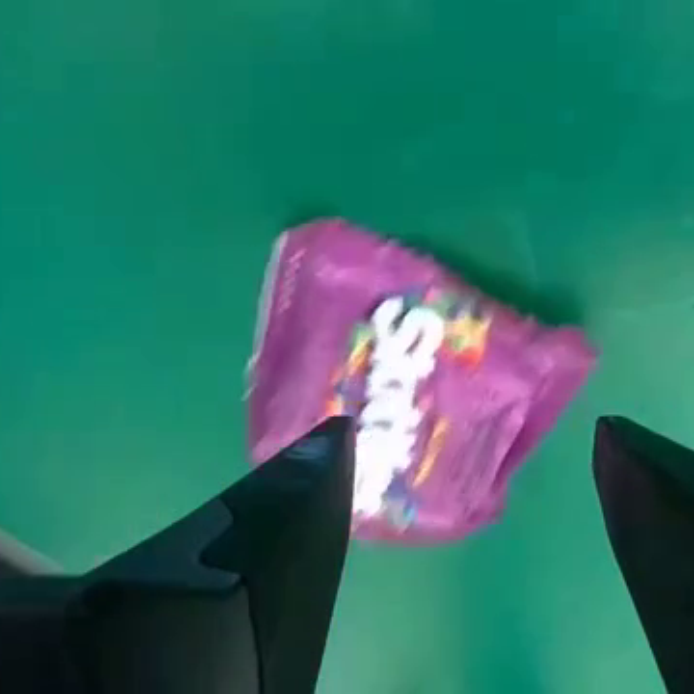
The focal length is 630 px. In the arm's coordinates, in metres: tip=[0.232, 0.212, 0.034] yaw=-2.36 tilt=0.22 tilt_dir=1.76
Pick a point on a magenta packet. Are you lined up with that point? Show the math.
Magenta packet: pixel (403, 378)
Going straight down, the gripper lands at: (495, 368)
Gap right in the picture: about -0.020 m
Gap up in the picture: about -0.003 m
Picture right, in the arm's axes = (cos(yaw), sin(yaw)) = (cos(-2.36), sin(-2.36)) = (-0.710, -0.704)
Picture up, in the arm's axes = (-sin(yaw), cos(yaw)) = (0.704, -0.710)
Move = gap right * picture right + gap up * picture up = -0.020 * (-0.710, -0.704) + (-0.003) * (0.704, -0.710) = (0.012, 0.016) m
New position = tip + move = (0.232, 0.212) + (0.012, 0.016) = (0.244, 0.228) m
Distance to move = sqrt(0.012^2 + 0.016^2) = 0.02000 m
Lined up (within 0.02 m)? 0.02000 >= 0.02, so no
